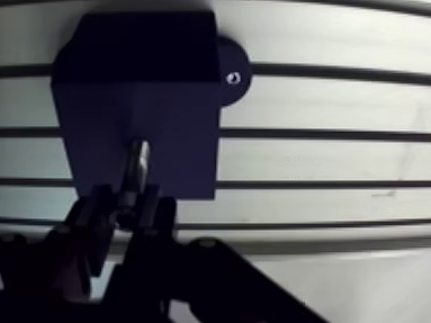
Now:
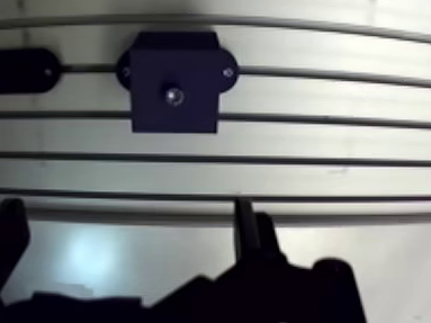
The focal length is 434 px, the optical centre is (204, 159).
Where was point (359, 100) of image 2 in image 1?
[427, 111]
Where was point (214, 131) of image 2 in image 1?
[213, 195]
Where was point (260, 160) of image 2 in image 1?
[277, 183]
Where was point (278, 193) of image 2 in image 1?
[300, 219]
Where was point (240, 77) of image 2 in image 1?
[253, 78]
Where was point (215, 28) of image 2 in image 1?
[212, 4]
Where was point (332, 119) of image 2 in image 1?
[384, 132]
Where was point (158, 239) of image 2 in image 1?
hidden
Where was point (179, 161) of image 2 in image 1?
hidden
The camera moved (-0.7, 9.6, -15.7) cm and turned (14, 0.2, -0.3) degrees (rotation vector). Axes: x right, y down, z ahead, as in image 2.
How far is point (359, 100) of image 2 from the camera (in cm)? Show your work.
Match in image 1: (427, 111)
Lens distortion: too large to triangulate
Depth ≈ 43.4 cm
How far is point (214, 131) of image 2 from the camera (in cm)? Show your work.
Match in image 1: (213, 195)
Lens distortion: small
With the camera's turn undone = (213, 195) rotated by (-14, -0.2, 0.3) degrees = (211, 306)
Parallax in y = 306 − 131 = 175 px
Pixels from centre = 306 − 159 = 147 px
Depth = (focal length × move down − pixels from centre × move ahead) ÷ parallax = (434 × 9.6 − 147 × (-15.7)) ÷ 175 = (4166.4 − (-2307.9)) ÷ 175 = 6474.3 ÷ 175 = 37.0 cm
